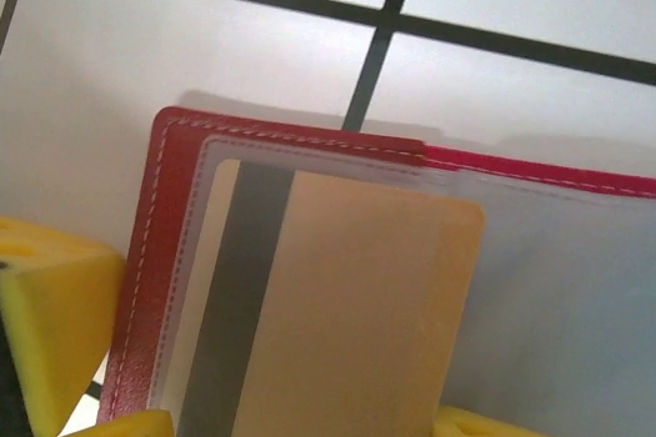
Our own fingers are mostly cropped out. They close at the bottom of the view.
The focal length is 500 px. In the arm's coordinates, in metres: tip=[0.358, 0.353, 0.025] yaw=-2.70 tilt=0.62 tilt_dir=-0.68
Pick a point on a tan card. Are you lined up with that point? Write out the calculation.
Tan card: at (342, 358)
Going straight down, the gripper lands at: (290, 433)
Gap right in the image ≈ 0.011 m
Gap up in the image ≈ 0.014 m
Image right, in the arm's axes = (cos(yaw), sin(yaw)) = (cos(-2.70), sin(-2.70)) = (-0.904, -0.427)
Image up, in the arm's axes = (-sin(yaw), cos(yaw)) = (0.427, -0.904)
Move = gap right × image right + gap up × image up = 0.011 × (-0.904, -0.427) + 0.014 × (0.427, -0.904) = (-0.004, -0.017) m
Goal = tip + move = (0.358, 0.353) + (-0.004, -0.017) = (0.354, 0.336) m
Distance to move = √((-0.004)² + (-0.017)²) = 0.017 m
Lined up (within 0.02 m)? 0.017 < 0.02, so yes
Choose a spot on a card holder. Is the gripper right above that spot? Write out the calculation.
Card holder: at (146, 284)
Going straight down, the gripper lands at: (290, 433)
Gap right in the image ≈ -0.032 m
Gap up in the image ≈ 0.028 m
Image right, in the arm's axes = (cos(yaw), sin(yaw)) = (cos(-2.70), sin(-2.70)) = (-0.904, -0.427)
Image up, in the arm's axes = (-sin(yaw), cos(yaw)) = (0.427, -0.904)
Move = gap right × image right + gap up × image up = -0.032 × (-0.904, -0.427) + 0.028 × (0.427, -0.904) = (0.041, -0.012) m
Goal = tip + move = (0.358, 0.353) + (0.041, -0.012) = (0.399, 0.341) m
Distance to move = √(0.041² + (-0.012)²) = 0.043 m
Lined up (within 0.02 m)? 0.043 ≥ 0.02, so no
